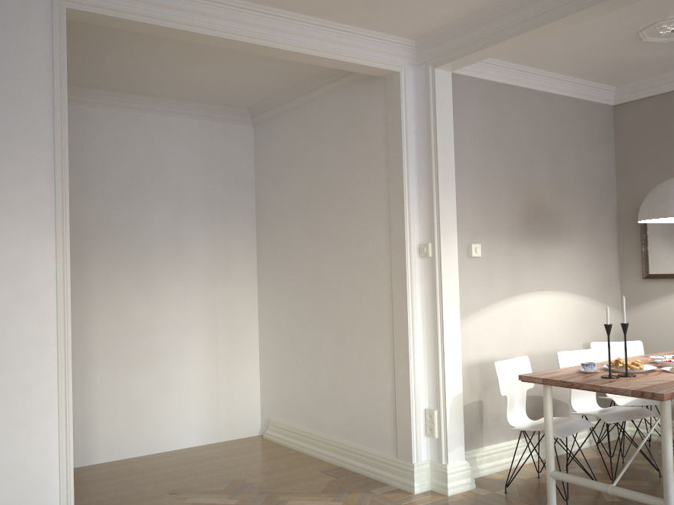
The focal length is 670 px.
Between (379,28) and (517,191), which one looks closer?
(379,28)

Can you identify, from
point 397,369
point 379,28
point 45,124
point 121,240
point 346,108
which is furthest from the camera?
point 121,240

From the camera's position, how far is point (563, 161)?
513cm

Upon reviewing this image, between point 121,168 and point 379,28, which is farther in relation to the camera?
point 121,168

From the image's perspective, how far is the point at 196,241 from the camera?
217 inches

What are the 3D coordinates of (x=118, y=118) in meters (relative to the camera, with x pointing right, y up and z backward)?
(-1.69, 1.03, -5.20)

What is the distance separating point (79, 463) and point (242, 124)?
9.83 ft

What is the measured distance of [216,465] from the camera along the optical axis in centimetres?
486

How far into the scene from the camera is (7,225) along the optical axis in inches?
115

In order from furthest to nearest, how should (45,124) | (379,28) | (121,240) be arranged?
1. (121,240)
2. (379,28)
3. (45,124)

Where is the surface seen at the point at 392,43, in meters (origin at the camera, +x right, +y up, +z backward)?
(0.34, 1.28, -4.13)

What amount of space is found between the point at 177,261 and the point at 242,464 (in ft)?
5.49

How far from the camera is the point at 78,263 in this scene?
196 inches

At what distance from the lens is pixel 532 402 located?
4.80 m

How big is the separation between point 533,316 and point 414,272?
1176mm

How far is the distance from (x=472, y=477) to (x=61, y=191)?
3043mm

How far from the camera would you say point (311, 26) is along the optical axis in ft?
12.4

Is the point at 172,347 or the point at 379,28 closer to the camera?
the point at 379,28

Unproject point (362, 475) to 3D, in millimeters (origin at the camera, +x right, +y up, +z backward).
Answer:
(168, -1495, -4518)

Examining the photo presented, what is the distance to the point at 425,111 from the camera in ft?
14.0

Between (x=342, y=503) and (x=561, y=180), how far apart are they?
113 inches

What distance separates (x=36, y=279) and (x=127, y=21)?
1.32 metres

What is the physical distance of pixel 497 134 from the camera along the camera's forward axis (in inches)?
186
